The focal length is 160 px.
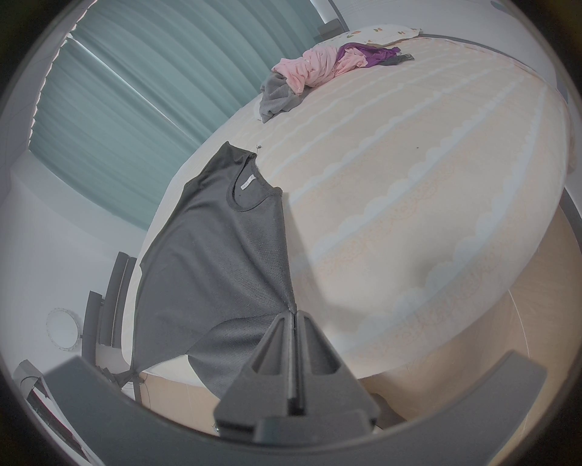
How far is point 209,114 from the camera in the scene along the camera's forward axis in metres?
1.14

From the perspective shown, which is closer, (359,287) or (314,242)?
(359,287)

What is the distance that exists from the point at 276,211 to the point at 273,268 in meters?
0.07

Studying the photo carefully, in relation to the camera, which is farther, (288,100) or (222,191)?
(288,100)

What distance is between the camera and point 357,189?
0.480 ft

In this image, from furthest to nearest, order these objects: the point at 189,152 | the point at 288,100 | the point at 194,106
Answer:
the point at 189,152 > the point at 194,106 > the point at 288,100

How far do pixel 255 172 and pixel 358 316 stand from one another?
0.836 feet

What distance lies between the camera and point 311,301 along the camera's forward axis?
12.2 cm

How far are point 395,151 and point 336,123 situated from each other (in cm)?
12.5

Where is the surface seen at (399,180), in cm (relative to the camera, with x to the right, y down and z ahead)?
(10.2, -4.9, 12.5)

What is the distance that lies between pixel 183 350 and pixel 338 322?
222 millimetres

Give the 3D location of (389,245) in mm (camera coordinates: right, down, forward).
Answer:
(76, 10, 109)

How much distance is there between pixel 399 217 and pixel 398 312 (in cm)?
7.3

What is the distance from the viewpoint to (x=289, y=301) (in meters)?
0.12

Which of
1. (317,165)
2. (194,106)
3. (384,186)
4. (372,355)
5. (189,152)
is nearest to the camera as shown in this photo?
(372,355)

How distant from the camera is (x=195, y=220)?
311 mm

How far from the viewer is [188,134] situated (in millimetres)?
1217

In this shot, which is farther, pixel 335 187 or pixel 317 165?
pixel 317 165

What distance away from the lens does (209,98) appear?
1.03 meters

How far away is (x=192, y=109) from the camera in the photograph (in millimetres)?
1049

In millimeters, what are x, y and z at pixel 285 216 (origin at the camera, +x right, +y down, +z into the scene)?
(-6, -19, 178)

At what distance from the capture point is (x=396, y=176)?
0.13m

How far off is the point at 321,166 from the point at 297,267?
0.424 ft
